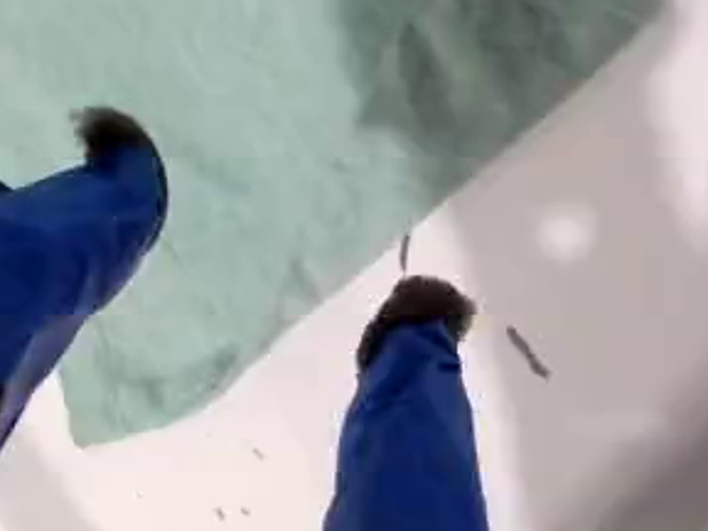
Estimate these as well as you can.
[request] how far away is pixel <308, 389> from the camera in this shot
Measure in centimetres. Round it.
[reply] ~32 cm
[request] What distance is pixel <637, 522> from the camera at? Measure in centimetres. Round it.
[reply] ~29 cm
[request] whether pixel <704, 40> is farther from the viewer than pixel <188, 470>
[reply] no
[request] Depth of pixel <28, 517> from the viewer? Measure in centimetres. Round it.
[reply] ~37 cm
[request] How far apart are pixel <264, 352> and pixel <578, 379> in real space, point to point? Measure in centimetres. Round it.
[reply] ~8 cm
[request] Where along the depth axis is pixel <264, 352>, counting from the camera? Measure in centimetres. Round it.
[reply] ~32 cm
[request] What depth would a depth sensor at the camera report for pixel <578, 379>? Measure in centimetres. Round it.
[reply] ~29 cm
